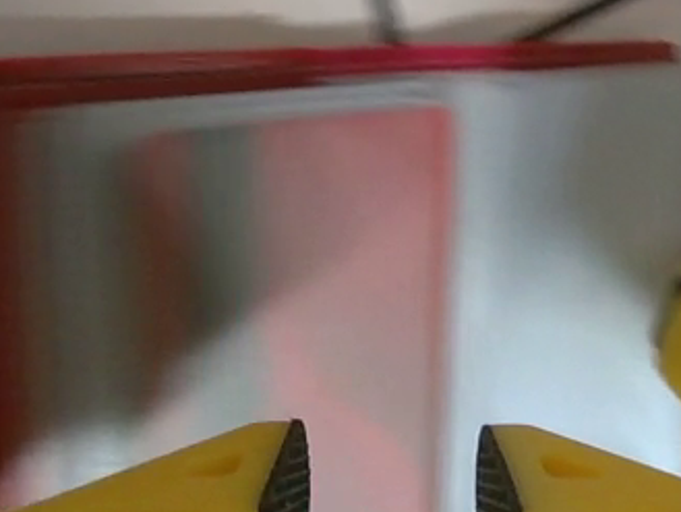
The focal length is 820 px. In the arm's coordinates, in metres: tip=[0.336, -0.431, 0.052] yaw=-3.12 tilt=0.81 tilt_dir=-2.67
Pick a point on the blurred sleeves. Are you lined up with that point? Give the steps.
Blurred sleeves: at (344, 262)
Going straight down, the gripper lands at: (257, 389)
Offset right in the image ≈ 0.015 m
Offset up in the image ≈ 0.016 m
Image right, in the arm's axes = (cos(yaw), sin(yaw)) = (cos(-3.12), sin(-3.12)) = (-1.000, -0.022)
Image up, in the arm's axes = (-sin(yaw), cos(yaw)) = (0.022, -1.000)
Move = offset right × image right + offset up × image up = 0.015 × (-1.000, -0.022) + 0.016 × (0.022, -1.000) = (-0.015, -0.016) m
Goal = tip + move = (0.336, -0.431) + (-0.015, -0.016) = (0.321, -0.447) m
Length of the move = √((-0.015)² + (-0.016)²) = 0.022 m
Lined up (within 0.02 m)? 0.022 ≥ 0.02, so no
